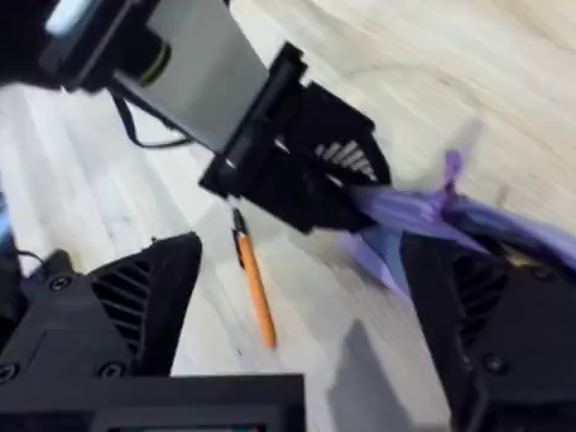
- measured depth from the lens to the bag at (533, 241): 25 cm.
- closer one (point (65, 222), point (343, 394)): Point (343, 394).
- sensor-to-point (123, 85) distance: 17 cm.
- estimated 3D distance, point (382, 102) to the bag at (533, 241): 22 cm.
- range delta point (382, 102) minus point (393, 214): 15 cm.
